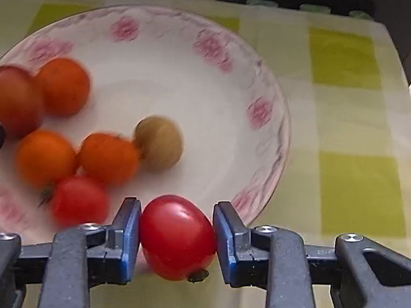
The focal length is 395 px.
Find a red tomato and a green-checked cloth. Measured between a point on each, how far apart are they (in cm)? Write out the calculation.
Red tomato: at (177, 236), depth ≈ 12.1 cm
Green-checked cloth: at (346, 63), depth ≈ 27.0 cm
Offset across the image ≈ 14.9 cm
Depth offset = 27.0 − 12.1 = 14.9 cm
Straight-line distance = √(offset across the image² + depth offset²) = √(14.9² + 14.9²) = 21.1 cm
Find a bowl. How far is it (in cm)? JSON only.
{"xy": [172, 52], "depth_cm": 25.8}
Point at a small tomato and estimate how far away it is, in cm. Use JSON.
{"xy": [79, 200], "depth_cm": 17.6}
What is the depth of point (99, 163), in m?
0.19
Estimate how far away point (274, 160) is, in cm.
19.0
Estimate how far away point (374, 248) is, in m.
0.08
